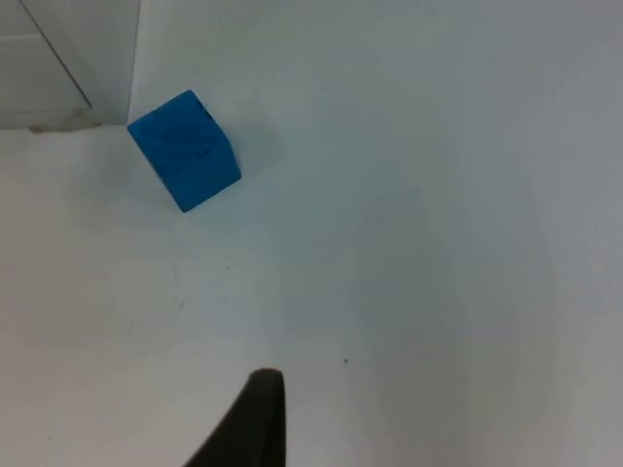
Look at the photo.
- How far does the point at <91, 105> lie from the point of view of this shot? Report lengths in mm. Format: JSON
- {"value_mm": 424}
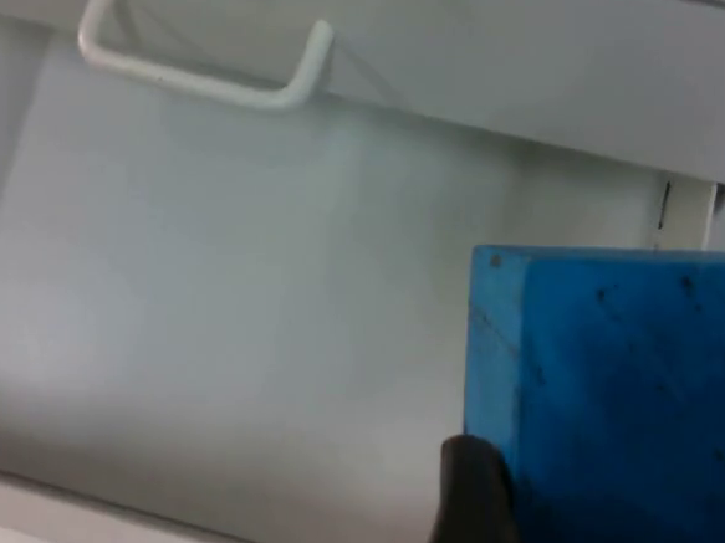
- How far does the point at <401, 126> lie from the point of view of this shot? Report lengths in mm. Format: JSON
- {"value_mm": 338}
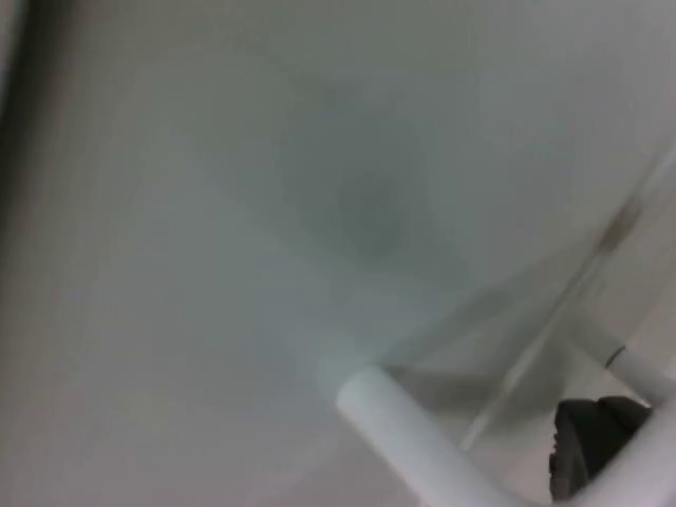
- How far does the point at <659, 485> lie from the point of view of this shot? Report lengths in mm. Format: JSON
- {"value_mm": 86}
